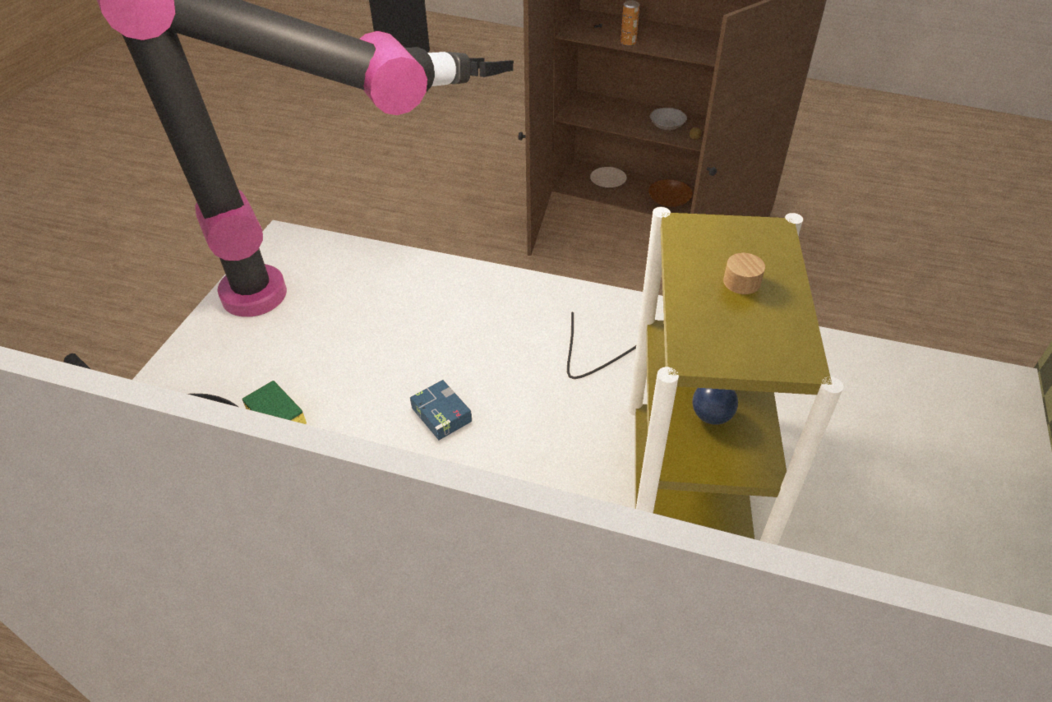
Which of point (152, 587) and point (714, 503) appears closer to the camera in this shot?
point (152, 587)

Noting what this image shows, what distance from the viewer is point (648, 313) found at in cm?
112.5

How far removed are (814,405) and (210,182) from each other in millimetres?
989

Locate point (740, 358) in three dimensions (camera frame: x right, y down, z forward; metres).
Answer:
(0.227, 0.008, 0.832)

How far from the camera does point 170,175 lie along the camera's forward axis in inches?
129.54

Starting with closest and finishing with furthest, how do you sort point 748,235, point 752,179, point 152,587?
1. point 152,587
2. point 748,235
3. point 752,179

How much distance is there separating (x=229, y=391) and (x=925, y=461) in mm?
1133

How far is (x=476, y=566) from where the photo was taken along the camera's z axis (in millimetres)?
591

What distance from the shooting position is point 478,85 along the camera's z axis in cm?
378.8

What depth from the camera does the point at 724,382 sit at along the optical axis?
81.8cm

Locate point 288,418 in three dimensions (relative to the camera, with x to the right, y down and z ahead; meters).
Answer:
(-0.378, 0.108, 1.252)

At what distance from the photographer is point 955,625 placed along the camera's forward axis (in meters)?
0.456

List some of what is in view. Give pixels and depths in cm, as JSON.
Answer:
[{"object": "cylinder", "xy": [744, 273], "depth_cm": 88.7}, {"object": "ball", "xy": [715, 404], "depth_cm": 97.4}]

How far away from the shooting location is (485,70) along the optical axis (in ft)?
4.353

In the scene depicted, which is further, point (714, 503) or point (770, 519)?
point (714, 503)

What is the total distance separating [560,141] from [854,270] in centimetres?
119.7

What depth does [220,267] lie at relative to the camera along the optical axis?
2.873 metres

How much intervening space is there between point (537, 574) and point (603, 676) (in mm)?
154
